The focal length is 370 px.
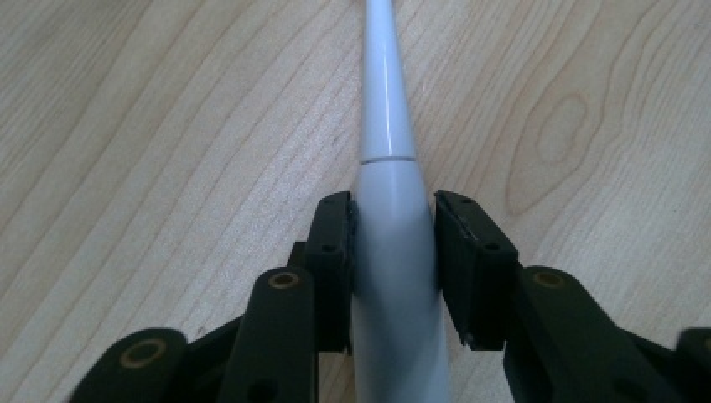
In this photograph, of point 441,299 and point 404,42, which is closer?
point 441,299

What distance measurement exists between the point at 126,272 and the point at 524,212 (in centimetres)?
12.4

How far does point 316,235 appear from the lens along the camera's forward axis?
0.078 metres

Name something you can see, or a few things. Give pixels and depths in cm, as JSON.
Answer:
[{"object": "thick white handle", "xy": [389, 126], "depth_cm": 9.1}]

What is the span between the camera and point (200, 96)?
11.3 centimetres

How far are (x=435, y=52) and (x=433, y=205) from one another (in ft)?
0.164

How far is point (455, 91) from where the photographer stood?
0.381ft

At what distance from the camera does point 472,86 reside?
11.6cm

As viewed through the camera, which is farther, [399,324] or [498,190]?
[498,190]

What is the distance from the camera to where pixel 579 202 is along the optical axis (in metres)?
0.116

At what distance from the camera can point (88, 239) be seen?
10.9 cm

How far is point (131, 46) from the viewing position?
11.3 centimetres

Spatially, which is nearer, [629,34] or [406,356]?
[406,356]

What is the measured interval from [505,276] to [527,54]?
0.269ft

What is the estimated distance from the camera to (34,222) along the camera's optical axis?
10.9 centimetres

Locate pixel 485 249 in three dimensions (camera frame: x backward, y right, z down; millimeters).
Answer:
(-70, 25, 9)

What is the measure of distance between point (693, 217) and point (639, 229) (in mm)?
18

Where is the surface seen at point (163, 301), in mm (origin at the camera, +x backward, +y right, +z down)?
(-109, -58, 30)
